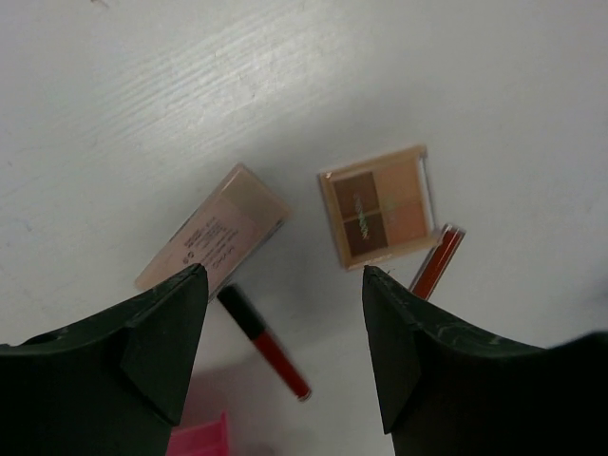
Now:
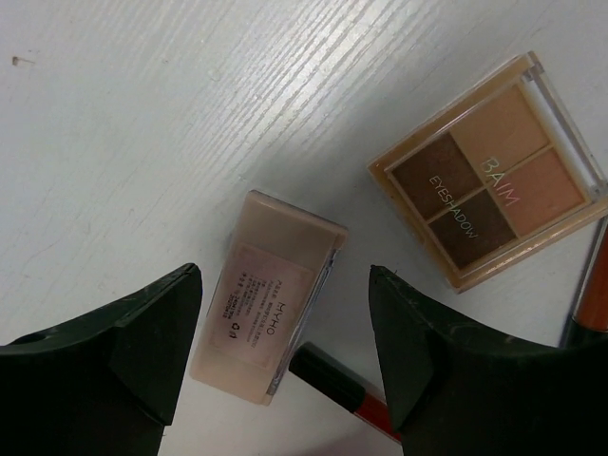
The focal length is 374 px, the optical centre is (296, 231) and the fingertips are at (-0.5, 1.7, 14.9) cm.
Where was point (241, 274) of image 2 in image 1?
[211, 217]
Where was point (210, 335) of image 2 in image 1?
[167, 257]
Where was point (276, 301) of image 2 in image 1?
[229, 244]
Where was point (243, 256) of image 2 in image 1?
[218, 205]
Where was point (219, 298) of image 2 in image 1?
[187, 230]
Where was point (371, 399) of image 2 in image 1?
[267, 336]
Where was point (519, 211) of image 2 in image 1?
[393, 231]
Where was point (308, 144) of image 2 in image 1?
[282, 143]
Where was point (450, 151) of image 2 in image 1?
[369, 183]
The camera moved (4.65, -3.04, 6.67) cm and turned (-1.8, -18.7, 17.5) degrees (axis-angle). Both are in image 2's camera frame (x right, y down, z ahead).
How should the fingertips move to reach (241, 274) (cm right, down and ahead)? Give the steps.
In image 1: (211, 217)
Lens distortion: small
Corrected for the turn = (211, 217) rotated by (1.8, 18.7, -17.5) degrees = (331, 213)
Shift in x = 331 − 241 = 90 px
Pixels from centre = 331 − 296 = 35 px
Depth = (focal length × move right − pixels from centre × move ahead) ÷ shift = (374 × 4.65 − 35 × 6.67) ÷ 90 = (1739.1 − 233.45) ÷ 90 = 1505.65 ÷ 90 = 16.7 cm
Right of the camera = (x − centre x) × depth ÷ focal length = (241 − 296) × 16.7 ÷ 374 = -2.5 cm
Down from the camera = (y − centre y) × depth ÷ focal length = (274 − 231) × 16.7 ÷ 374 = 1.9 cm
Offset = (right, down, depth) − fingertips = (-2.5, 1.9, 16.7) − (-0.5, 1.7, 14.9) = (-2.0, 0.2, 1.8) cm
Between the fingers? maybe
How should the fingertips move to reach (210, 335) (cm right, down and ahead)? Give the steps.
In image 1: (167, 257)
Lens distortion: small
Corrected for the turn = (167, 257) rotated by (1.8, 18.7, -17.5) degrees = (303, 262)
Shift in x = 303 − 210 = 93 px
Pixels from centre = 303 − 296 = 7 px
Depth = (focal length × move right − pixels from centre × move ahead) ÷ shift = (374 × 4.65 − 7 × 6.67) ÷ 93 = (1739.1 − 46.69) ÷ 93 = 1692.41 ÷ 93 = 18.2 cm
Right of the camera = (x − centre x) × depth ÷ focal length = (210 − 296) × 18.2 ÷ 374 = -4.2 cm
Down from the camera = (y − centre y) × depth ÷ focal length = (335 − 231) × 18.2 ÷ 374 = 5.1 cm
Offset = (right, down, depth) − fingertips = (-4.2, 5.1, 18.2) − (-0.5, 1.7, 14.9) = (-3.7, 3.4, 3.3) cm
Between the fingers? no
